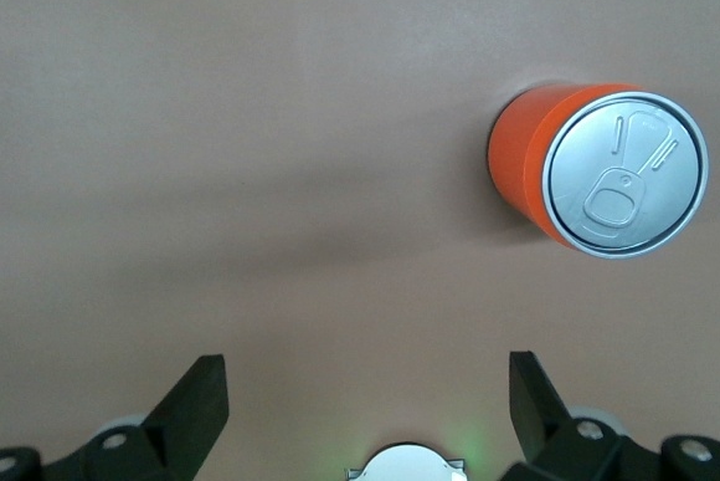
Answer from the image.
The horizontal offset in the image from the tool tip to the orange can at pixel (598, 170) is 21 centimeters to the right.
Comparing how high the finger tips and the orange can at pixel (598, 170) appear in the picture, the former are lower.
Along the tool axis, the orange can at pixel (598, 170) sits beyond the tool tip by 30 centimeters.
